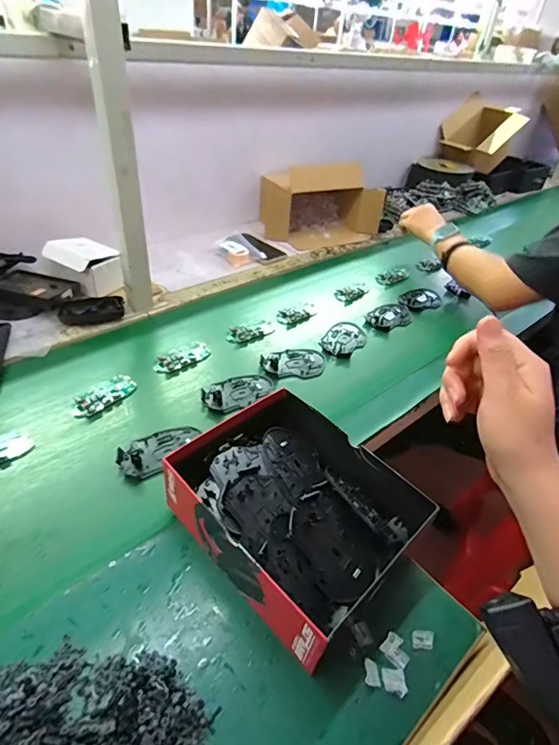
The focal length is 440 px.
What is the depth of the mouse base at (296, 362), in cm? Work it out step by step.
Edge pixels: (259, 364), (325, 364)
True span ≈ 11.7 cm
Span in pixels = 325 − 259 = 66 px
Distance from the camera = focal length × true span ÷ span in pixels = 440 × 11.7 ÷ 66 = 78.0 cm
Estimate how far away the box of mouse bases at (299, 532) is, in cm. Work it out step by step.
Edge pixels: (179, 447), (372, 597)
True span ≈ 27.8 cm
Span in pixels = √((372 − 179)² + (597 − 447)²) = 244 px
Distance from the camera = focal length × true span ÷ span in pixels = 440 × 27.8 ÷ 244 = 50.1 cm
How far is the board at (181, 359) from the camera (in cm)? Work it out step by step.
Edge pixels: (153, 370), (209, 348)
True span ≈ 10.2 cm
Span in pixels = √((209 − 153)² + (370 − 348)²) = 60 px
Distance from the camera = focal length × true span ÷ span in pixels = 440 × 10.2 ÷ 60 = 74.8 cm
